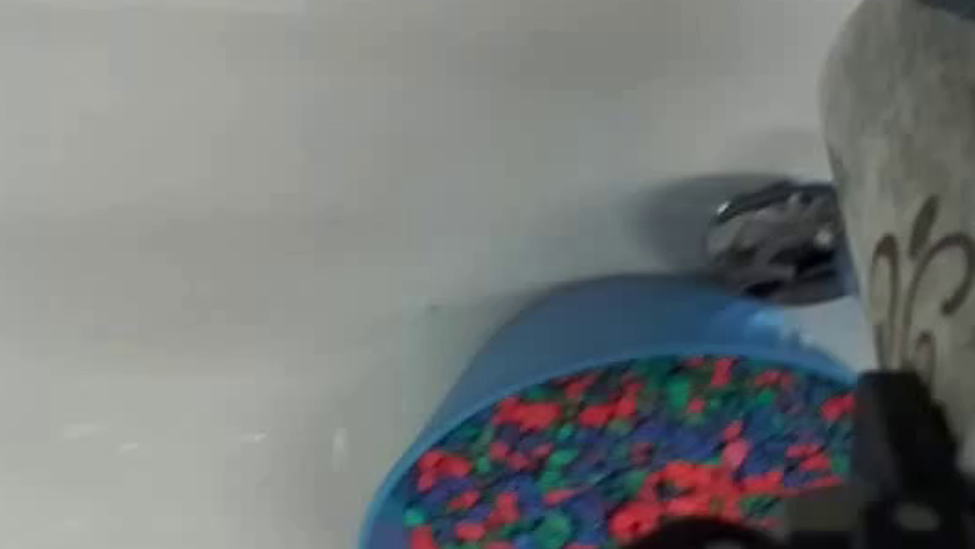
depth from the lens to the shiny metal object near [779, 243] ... 38.5 centimeters
